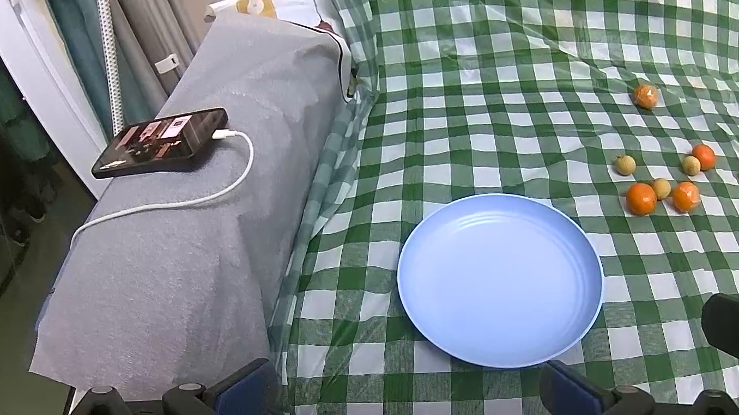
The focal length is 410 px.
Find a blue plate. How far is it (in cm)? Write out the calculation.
Location: (498, 278)
Opposite edges: (398, 281), (603, 281)
Size in the image = 603 - 398 = 205 px
Actual size ~ 19.6 cm
Distance = focal length * actual size / size in the image = 410 * 19.6 / 205 = 39.2 cm
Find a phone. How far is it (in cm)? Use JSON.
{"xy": [171, 143], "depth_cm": 31.9}
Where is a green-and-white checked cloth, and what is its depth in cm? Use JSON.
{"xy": [504, 30], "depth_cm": 57.0}
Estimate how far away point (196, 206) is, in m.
0.301
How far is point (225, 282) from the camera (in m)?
0.305
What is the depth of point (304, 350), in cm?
36.4
